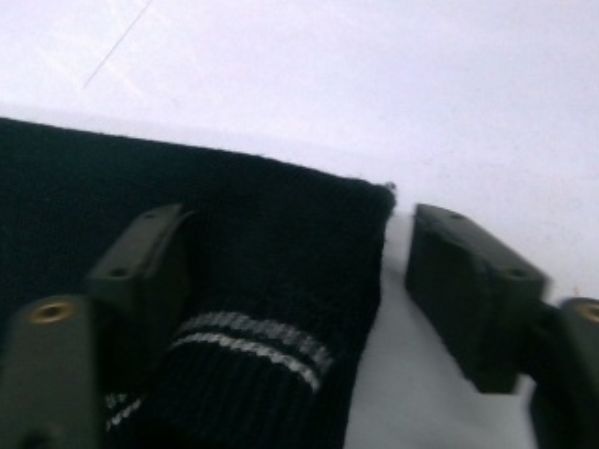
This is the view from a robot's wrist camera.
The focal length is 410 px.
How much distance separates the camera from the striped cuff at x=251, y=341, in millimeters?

I'd estimate 76 mm.

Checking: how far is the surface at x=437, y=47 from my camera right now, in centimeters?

16.3 cm or so.

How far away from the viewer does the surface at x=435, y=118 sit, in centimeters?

It's 14.6 cm away.

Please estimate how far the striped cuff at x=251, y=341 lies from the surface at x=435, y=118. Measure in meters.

The distance is about 0.107 m.

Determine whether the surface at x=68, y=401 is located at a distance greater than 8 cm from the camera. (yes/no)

No.

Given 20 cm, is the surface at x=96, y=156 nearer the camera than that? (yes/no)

Yes.

